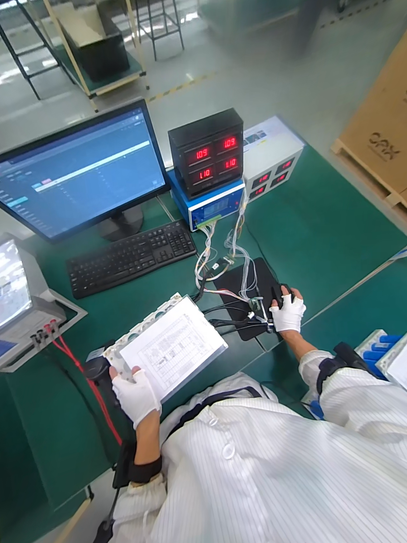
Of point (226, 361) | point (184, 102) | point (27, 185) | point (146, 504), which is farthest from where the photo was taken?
point (184, 102)

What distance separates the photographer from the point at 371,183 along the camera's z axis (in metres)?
1.633

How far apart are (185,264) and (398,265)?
2.766ft

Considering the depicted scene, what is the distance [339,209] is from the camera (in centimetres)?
77.2

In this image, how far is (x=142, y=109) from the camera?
1.710 ft

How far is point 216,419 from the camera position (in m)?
0.387

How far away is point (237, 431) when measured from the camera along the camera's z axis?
0.328 meters

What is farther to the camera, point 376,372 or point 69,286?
point 69,286

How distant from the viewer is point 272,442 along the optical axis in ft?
0.978

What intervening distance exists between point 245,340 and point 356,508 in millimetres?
455

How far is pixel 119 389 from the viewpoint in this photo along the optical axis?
0.451 meters

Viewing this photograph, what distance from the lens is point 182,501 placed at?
0.266m

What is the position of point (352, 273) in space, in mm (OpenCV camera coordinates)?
(560, 10, 759)

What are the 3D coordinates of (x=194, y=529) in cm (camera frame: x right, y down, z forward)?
(-1.0, 29.1, 22.5)

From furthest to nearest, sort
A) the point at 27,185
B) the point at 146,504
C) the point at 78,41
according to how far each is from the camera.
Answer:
the point at 78,41, the point at 27,185, the point at 146,504

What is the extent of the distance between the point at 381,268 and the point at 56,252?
1185mm

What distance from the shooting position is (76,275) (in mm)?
709

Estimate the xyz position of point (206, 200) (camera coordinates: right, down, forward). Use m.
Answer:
(0.012, -0.226, 0.665)

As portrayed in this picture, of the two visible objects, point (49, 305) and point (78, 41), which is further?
point (78, 41)

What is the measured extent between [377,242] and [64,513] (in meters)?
1.986

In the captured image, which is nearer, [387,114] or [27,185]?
[27,185]

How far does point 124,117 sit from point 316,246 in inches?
29.93

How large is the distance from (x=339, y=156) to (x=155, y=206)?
1750 mm
